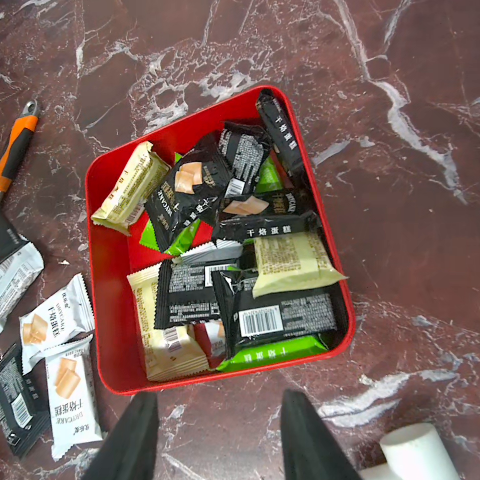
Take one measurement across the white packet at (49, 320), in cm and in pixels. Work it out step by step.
Actual size ≈ 4.7 cm
Edges: (39, 304), (65, 343)
Apparent size = √((65 - 39)² + (343 - 304)²) = 47 px
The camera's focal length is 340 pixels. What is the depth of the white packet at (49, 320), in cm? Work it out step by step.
Depth = focal length · actual size / apparent size = 340 · 4.7 / 47 = 34.0 cm
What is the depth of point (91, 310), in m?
0.331
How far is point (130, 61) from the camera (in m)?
0.395
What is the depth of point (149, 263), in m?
0.321
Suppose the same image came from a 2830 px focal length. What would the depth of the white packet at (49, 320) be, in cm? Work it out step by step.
Depth = focal length · actual size / apparent size = 2830 · 4.7 / 47 = 283.0 cm
